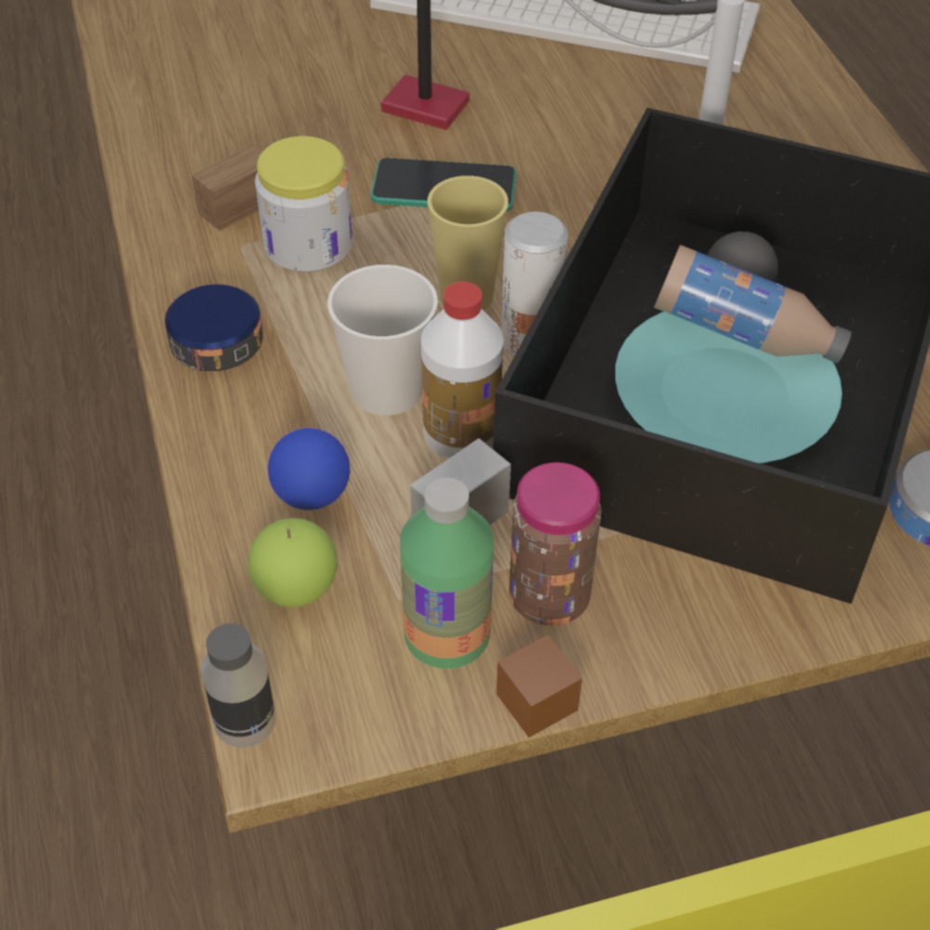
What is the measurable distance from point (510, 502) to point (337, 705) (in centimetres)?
23.3

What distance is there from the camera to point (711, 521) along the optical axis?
1091mm

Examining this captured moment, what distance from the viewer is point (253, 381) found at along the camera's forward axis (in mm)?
1252

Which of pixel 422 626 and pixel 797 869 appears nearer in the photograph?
pixel 797 869

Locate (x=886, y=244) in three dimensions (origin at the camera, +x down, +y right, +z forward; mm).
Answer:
(-207, 396, 1325)

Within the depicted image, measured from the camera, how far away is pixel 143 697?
2.133 meters

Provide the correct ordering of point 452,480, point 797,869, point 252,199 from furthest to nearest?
point 252,199
point 452,480
point 797,869

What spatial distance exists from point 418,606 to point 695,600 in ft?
0.760

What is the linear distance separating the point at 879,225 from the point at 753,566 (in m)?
0.397

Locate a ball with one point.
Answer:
(309, 469)

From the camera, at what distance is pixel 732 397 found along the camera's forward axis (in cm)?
123.4

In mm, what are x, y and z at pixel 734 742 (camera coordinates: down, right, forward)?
(411, 399, 2091)

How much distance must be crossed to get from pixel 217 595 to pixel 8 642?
4.021 feet

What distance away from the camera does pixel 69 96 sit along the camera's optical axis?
3.149 metres

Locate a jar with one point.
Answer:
(553, 543)

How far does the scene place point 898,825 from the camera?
33.08 inches

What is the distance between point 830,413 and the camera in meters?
1.201

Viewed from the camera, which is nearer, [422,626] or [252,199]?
[422,626]

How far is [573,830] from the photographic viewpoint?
1.996 m
